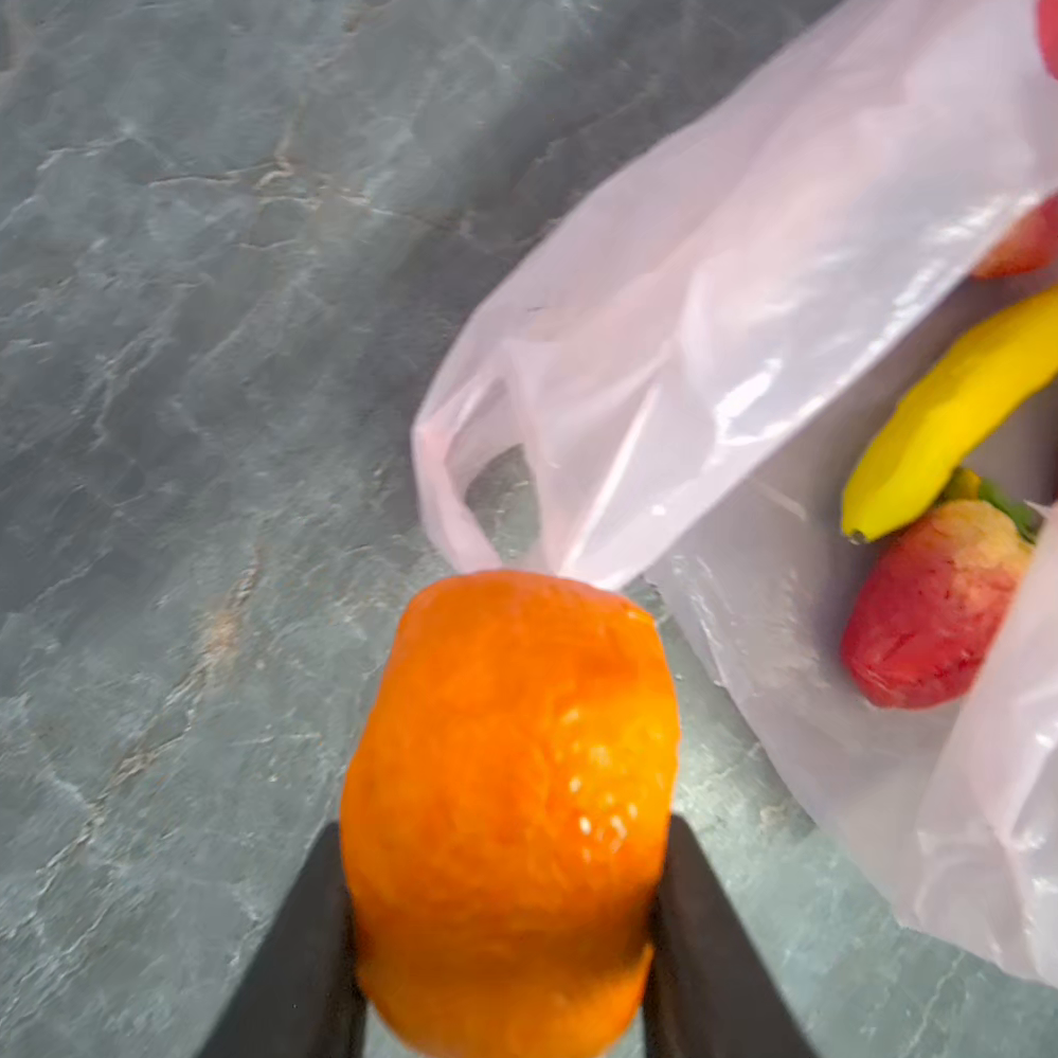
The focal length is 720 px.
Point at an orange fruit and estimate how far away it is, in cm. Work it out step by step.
Location: (508, 788)
Edges: (341, 800), (665, 845)
Size in the image = √((665 − 341)² + (845 − 800)²) = 327 px
True size ≈ 3.6 cm
Depth = focal length × true size ÷ size in the image = 720 × 3.6 ÷ 327 = 7.9 cm
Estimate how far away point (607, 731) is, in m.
0.078
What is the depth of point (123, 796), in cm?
22.5
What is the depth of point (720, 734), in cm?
25.5
